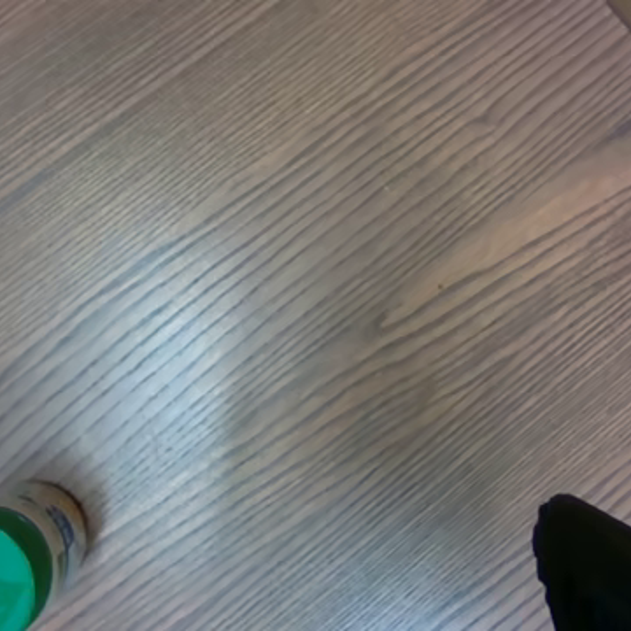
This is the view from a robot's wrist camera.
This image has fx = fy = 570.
The green-lidded jar left of the gripper? Format: JSON
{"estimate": true}
After going 0.1 m forward, am I still short of the green-lidded jar? Format: JSON
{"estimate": true}
